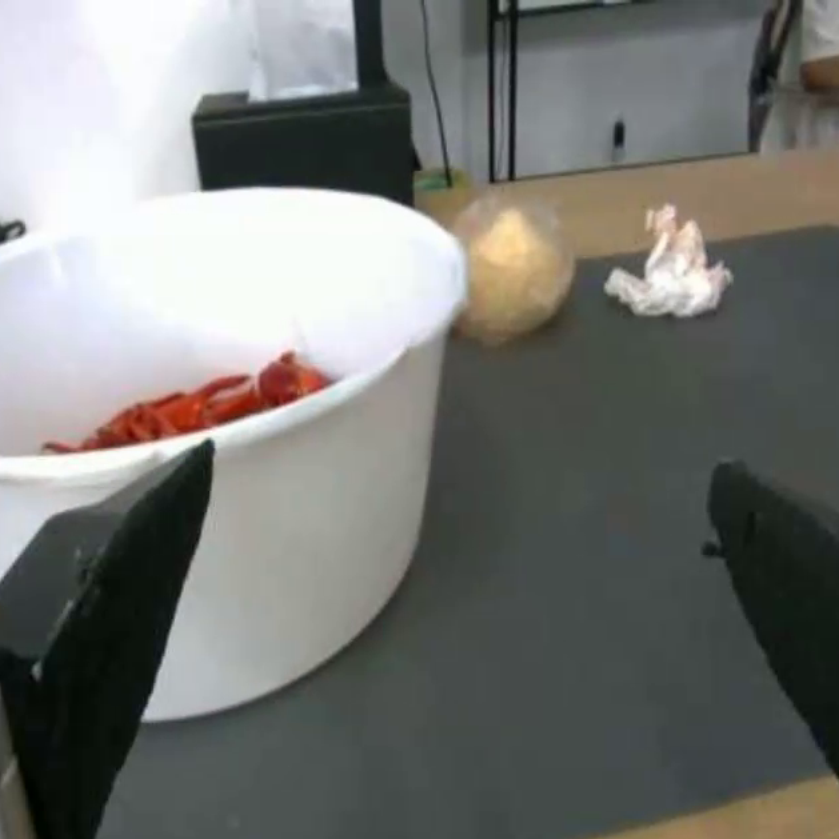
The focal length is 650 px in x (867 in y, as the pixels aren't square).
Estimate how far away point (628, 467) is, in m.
0.32
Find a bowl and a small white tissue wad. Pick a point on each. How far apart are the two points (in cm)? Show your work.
Bowl: at (7, 355), depth ≈ 29.8 cm
Small white tissue wad: at (678, 284), depth ≈ 44.3 cm
Difference across the image ≈ 37.3 cm
Depth difference = 44.3 - 29.8 = 14.5 cm
Distance = √(difference across the image² + depth difference²) = √(37.3² + 14.5²) = 40.0 cm
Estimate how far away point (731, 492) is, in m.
0.12
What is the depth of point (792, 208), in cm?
62.2
